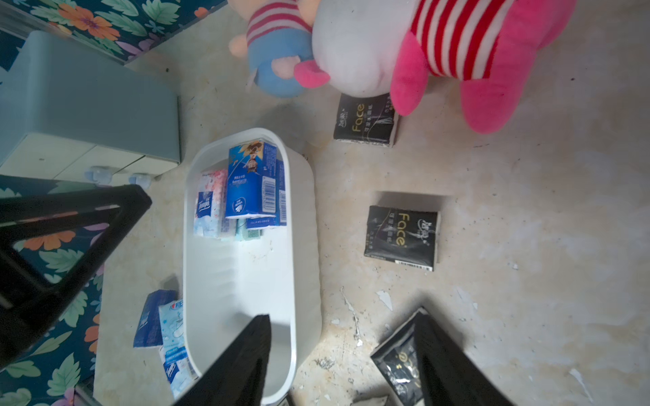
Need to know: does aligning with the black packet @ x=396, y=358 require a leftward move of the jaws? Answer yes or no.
no

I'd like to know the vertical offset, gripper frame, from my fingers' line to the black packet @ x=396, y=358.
down 4.4in

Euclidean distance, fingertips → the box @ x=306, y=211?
approx. 6.0in

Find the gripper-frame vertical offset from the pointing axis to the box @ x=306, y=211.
down 1.2in

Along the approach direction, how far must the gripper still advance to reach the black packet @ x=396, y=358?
approx. 2.2in

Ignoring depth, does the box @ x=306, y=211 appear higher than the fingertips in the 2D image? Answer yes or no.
yes

